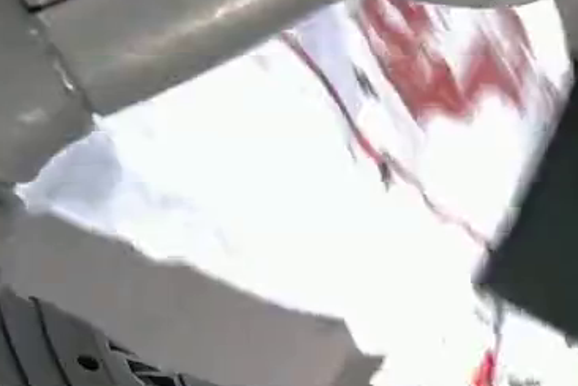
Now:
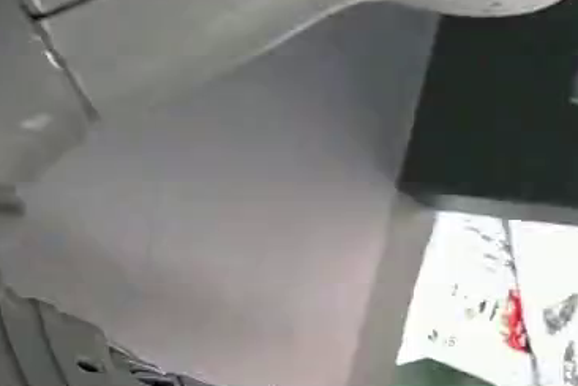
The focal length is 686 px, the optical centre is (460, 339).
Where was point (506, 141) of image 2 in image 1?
[524, 251]
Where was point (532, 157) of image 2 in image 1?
[542, 276]
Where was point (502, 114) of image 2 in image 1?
[529, 225]
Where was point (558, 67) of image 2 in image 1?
out of view
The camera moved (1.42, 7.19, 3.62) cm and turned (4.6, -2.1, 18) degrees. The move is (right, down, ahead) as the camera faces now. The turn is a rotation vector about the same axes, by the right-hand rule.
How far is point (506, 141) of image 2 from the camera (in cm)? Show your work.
In image 1: (524, 251)
Lens distortion: small
Without the rotation = (524, 251) rotated by (-4.6, 2.1, -18) degrees = (527, 286)
Shift in y = 286 - 141 = 145 px
Pixels from centre = 286 - 339 = -53 px
Depth = (focal length × move down - pixels from centre × move ahead) / shift = (686 × 7.19 - (-53) × 3.62) / 145 = (4932.34 - (-191.86)) / 145 = 5124.2 / 145 = 35.3 cm
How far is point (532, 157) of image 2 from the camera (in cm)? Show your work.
In image 1: (542, 276)
Lens distortion: small
Without the rotation = (542, 276) rotated by (-4.6, 2.1, -18) degrees = (552, 304)
Shift in y = 304 - 157 = 147 px
Pixels from centre = 304 - 339 = -35 px
Depth = (focal length × move down - pixels from centre × move ahead) / shift = (686 × 7.19 - (-35) × 3.62) / 147 = (4932.34 - (-126.7)) / 147 = 5059.04 / 147 = 34.4 cm
